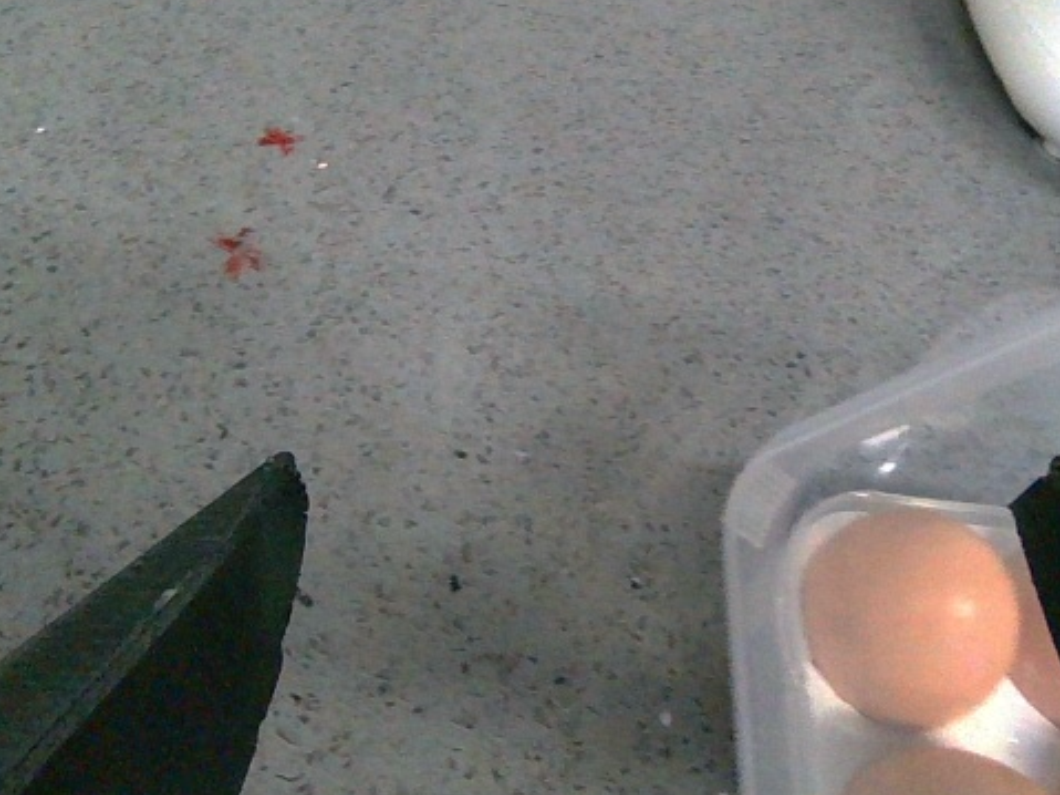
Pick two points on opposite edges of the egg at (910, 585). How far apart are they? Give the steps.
Real size ≈ 3.9 cm
Edge pixels: (910, 510), (910, 725)
Size in pixels = 725 - 510 = 215 px
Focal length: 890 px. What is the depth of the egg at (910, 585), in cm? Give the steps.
Depth = focal length · real size / size in pixels = 890 · 3.9 / 215 = 16.1 cm
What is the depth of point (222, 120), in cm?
27.4
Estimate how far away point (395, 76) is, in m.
0.306
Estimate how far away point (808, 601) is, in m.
0.175
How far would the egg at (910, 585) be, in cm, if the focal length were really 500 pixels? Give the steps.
Depth = focal length · real size / size in pixels = 500 · 3.9 / 215 = 9.1 cm
